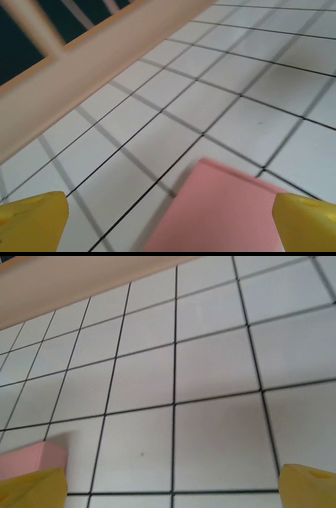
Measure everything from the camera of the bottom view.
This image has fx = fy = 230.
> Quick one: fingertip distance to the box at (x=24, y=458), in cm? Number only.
24.8
